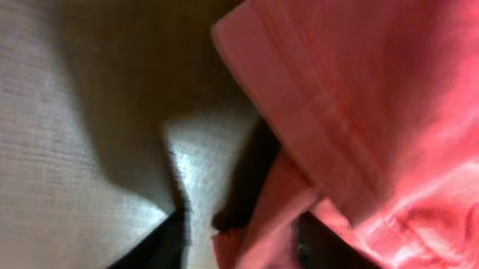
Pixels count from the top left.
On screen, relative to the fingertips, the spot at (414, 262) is lower.
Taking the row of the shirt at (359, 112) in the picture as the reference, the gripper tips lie below it.
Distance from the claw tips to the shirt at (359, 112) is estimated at 6 cm.
